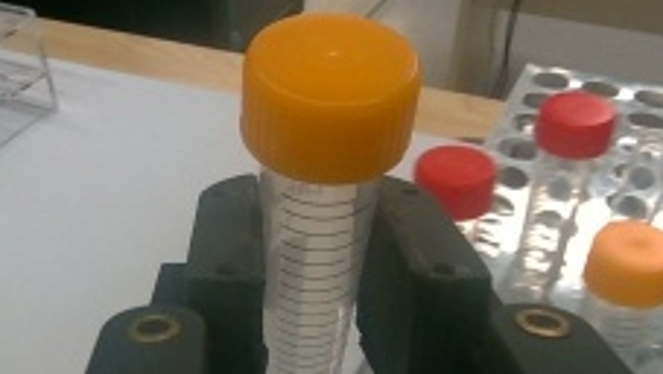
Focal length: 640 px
Pixel x=261, y=296 vs pixel x=436, y=56, which is nearer the lens?
=> Pixel x=261, y=296
Pixel x=591, y=39 vs the orange-capped tube at x=311, y=238, which is nearer the lens?
=> The orange-capped tube at x=311, y=238
Pixel x=191, y=33 vs pixel x=351, y=267, which is nearer the lens?
=> Pixel x=351, y=267
